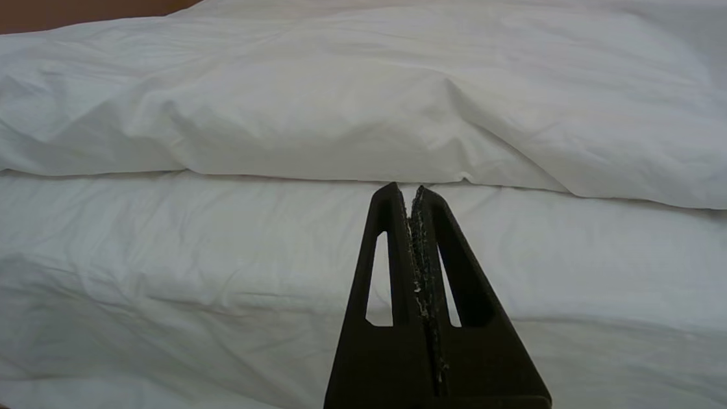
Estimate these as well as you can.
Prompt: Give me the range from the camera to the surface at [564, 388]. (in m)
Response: around 0.395 meters

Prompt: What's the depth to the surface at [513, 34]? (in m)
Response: around 0.522 meters

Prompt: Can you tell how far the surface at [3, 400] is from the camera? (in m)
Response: around 0.564 meters

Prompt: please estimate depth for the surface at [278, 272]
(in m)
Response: around 0.405 meters

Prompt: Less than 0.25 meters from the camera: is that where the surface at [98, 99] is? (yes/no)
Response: no

